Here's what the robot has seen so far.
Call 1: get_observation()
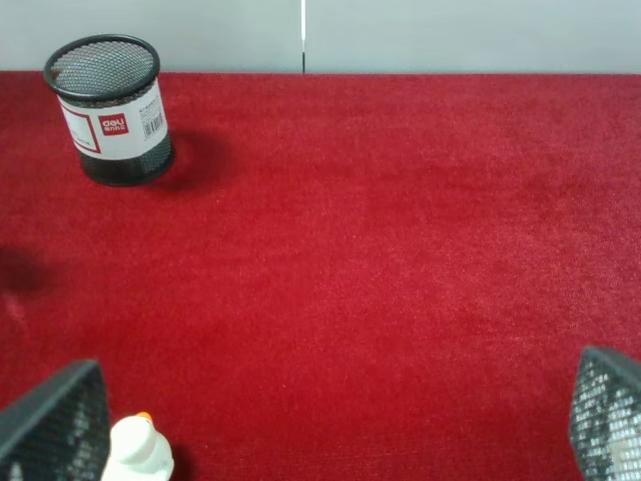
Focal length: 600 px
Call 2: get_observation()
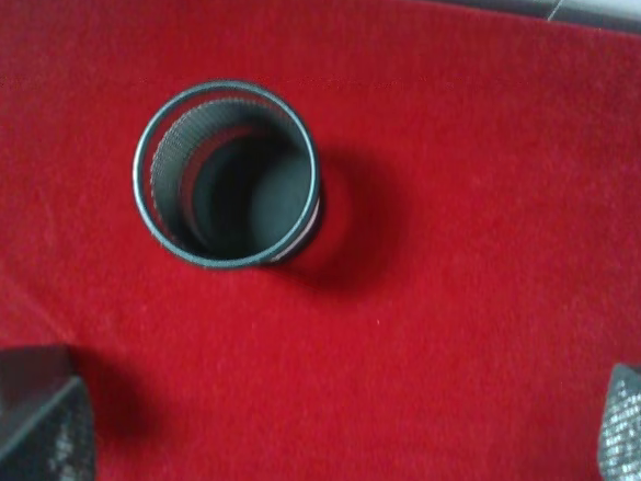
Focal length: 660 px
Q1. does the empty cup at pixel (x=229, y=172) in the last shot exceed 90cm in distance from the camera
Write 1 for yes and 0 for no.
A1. 0

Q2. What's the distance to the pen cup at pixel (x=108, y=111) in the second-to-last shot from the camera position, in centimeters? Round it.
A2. Maybe 48cm.

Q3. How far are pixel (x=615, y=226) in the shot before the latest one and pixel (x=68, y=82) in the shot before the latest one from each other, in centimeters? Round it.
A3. Somewhere around 47cm.

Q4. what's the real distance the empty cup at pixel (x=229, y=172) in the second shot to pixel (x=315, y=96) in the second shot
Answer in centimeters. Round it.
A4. Straight line: 7cm.

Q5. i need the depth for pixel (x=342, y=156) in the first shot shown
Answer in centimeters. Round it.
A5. The camera is 57cm from pixel (x=342, y=156) in the first shot shown.

